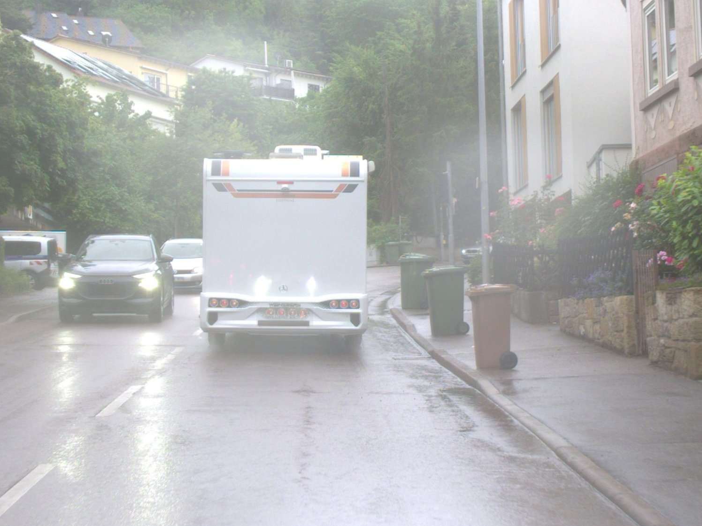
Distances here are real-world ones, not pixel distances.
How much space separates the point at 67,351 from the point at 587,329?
23.4 ft

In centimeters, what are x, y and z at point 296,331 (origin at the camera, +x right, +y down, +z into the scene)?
(-71, 89, 2093)

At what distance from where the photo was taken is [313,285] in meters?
21.0

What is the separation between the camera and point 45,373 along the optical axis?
1869 centimetres

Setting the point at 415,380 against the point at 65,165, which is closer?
the point at 415,380

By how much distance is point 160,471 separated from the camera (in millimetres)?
10731

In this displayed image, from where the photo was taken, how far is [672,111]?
25201 mm

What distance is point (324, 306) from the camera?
21.0m

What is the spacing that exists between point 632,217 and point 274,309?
550 cm

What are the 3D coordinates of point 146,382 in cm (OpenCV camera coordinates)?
(-221, 128, 1730)

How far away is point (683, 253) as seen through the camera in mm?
19495

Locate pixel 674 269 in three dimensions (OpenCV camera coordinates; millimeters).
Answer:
(3718, 71, 18631)

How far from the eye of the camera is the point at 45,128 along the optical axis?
112 ft

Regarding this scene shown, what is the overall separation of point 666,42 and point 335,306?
27.9 ft

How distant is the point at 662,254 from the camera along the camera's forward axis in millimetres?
21217

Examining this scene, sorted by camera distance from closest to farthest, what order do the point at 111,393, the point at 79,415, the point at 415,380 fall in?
the point at 79,415
the point at 111,393
the point at 415,380

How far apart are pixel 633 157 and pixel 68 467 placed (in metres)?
22.1

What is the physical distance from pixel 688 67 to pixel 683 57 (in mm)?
312

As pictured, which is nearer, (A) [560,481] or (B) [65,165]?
(A) [560,481]

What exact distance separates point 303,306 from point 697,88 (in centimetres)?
703

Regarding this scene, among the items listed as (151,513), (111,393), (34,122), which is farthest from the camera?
(34,122)

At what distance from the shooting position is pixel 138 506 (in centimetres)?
927

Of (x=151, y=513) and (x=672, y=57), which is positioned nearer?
(x=151, y=513)
